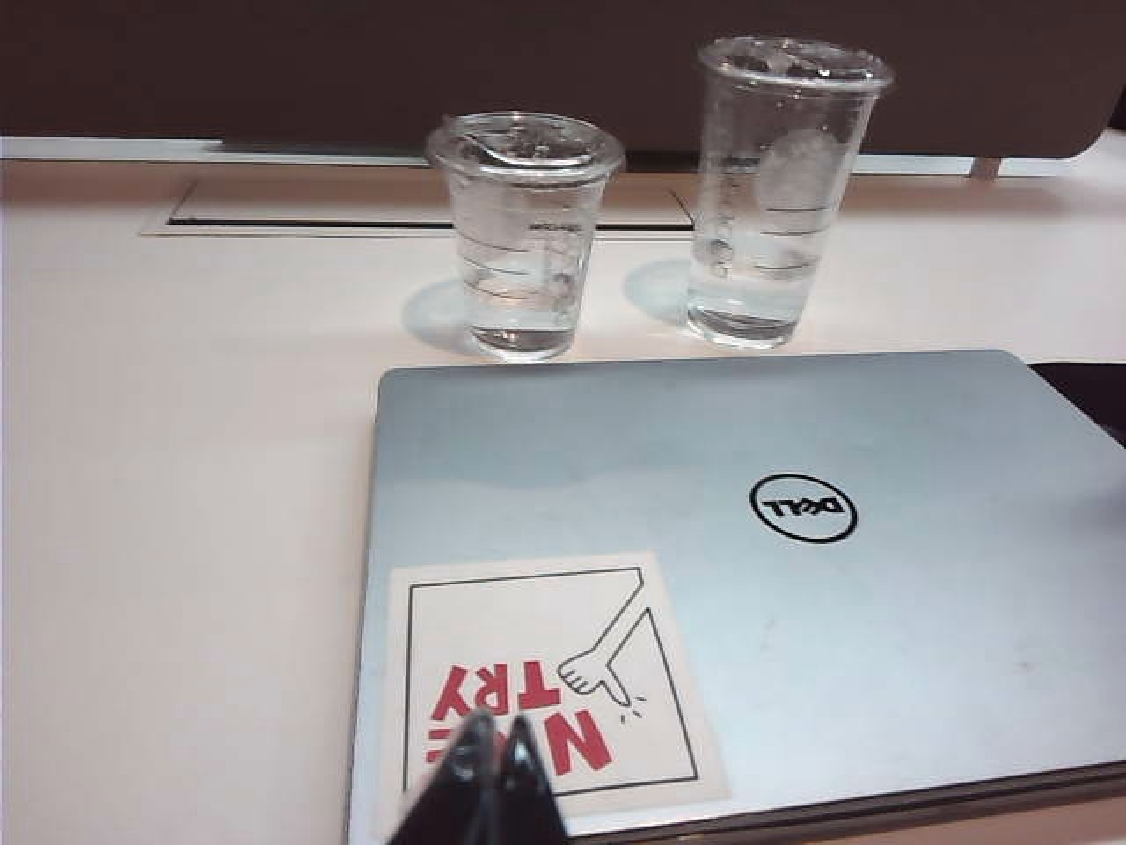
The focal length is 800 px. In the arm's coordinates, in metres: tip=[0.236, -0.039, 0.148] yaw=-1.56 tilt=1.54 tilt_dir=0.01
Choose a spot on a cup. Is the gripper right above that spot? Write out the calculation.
Cup: at (787, 101)
Going straight down, the gripper lands: below the picture
Offset right in the picture ≈ 0.103 m
Offset up in the picture ≈ 0.339 m
Picture right, in the arm's axes = (cos(yaw), sin(yaw)) = (cos(-1.56), sin(-1.56)) = (0.011, -1.000)
Picture up, in the arm's axes = (-sin(yaw), cos(yaw)) = (1.000, 0.011)
Move = offset right × picture right + offset up × picture up = 0.103 × (0.011, -1.000) + 0.339 × (1.000, 0.011) = (0.340, -0.099) m
Target = tip + move = (0.236, -0.039) + (0.340, -0.099) = (0.576, -0.138) m
Length of the move = √(0.340² + (-0.099)²) = 0.354 m
Lined up (within 0.02 m)? 0.354 ≥ 0.02, so no
